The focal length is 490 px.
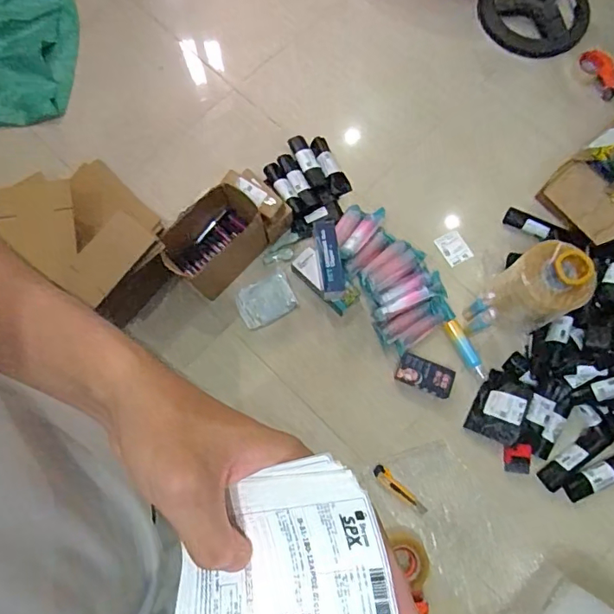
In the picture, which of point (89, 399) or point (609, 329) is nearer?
point (89, 399)

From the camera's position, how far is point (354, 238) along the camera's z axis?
5.022 ft

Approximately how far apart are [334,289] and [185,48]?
1.115m

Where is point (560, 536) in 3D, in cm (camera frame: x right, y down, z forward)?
(69.2, 62.6, 134.1)

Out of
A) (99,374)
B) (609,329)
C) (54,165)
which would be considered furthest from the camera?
(54,165)

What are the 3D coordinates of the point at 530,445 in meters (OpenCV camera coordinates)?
(0.627, 0.390, 1.381)

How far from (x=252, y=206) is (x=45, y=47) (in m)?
1.030

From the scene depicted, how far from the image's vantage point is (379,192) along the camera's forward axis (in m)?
1.669

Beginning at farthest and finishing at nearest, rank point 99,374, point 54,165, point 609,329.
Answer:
point 54,165 → point 609,329 → point 99,374

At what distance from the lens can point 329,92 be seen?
5.872ft

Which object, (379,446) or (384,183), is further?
(384,183)

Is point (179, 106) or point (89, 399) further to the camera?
point (179, 106)

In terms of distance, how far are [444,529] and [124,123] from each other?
1639mm

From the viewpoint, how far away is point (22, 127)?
1656mm

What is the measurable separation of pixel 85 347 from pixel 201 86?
5.537 feet

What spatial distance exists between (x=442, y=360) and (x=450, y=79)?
1050mm

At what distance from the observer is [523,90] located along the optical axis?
1.736 m

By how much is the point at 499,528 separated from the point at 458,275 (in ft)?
2.404

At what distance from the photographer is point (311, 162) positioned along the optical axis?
1.618 metres

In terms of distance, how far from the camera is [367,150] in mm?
1732

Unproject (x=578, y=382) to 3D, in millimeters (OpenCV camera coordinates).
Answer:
(756, 211, 1372)

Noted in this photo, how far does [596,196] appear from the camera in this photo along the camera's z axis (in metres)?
1.398

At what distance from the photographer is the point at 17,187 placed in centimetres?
141.2
